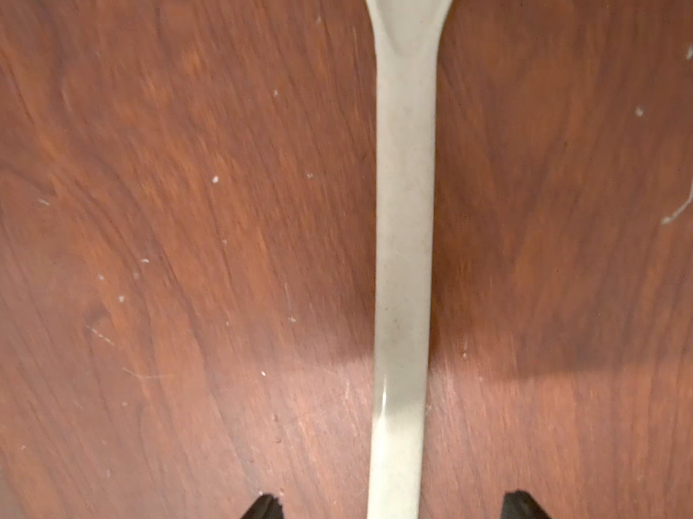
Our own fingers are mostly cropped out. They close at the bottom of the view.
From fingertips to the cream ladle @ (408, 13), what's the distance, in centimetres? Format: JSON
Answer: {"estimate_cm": 11.9}
